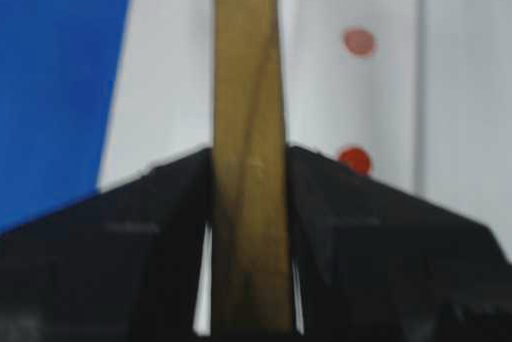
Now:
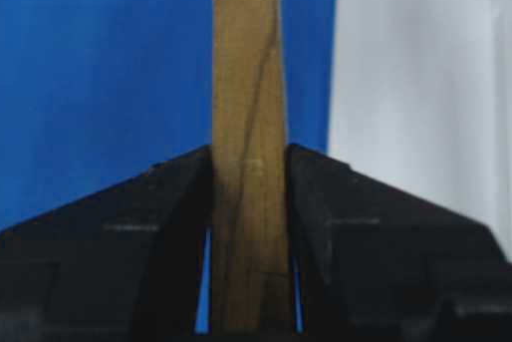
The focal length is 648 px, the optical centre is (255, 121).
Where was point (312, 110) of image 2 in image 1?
[109, 59]
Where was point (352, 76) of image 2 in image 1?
[153, 27]
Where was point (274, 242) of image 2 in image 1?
moved
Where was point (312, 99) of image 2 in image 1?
[110, 48]
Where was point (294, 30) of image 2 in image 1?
out of view
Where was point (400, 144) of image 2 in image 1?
[196, 101]
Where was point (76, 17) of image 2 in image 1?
out of view
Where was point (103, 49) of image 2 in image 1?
out of view
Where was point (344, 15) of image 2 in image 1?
out of view
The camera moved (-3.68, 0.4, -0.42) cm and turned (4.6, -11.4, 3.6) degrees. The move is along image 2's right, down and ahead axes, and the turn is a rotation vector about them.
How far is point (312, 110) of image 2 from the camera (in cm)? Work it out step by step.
In image 1: (109, 59)
Lens distortion: small
Without the rotation = (109, 59) rotated by (-4.6, 11.4, -3.6) degrees = (239, 117)
Parallax in x = 239 - 312 = -73 px
Pixels from centre = 239 - 255 = -16 px
Depth = (focal length × move right - pixels from centre × move ahead) / parallax = (648 × (-3.68) - (-16) × (-0.42)) / (-73) = (-2384.64 - 6.72) / (-73) = -2391.36 / (-73) = 32.8 cm
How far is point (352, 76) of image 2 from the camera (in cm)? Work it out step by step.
In image 1: (153, 27)
Lens distortion: small
Without the rotation = (153, 27) rotated by (-4.6, 11.4, -3.6) degrees = (279, 83)
Parallax in x = 279 - 352 = -73 px
Pixels from centre = 279 - 255 = 24 px
Depth = (focal length × move right - pixels from centre × move ahead) / parallax = (648 × (-3.68) - 24 × (-0.42)) / (-73) = (-2384.64 - (-10.08)) / (-73) = -2374.56 / (-73) = 32.5 cm
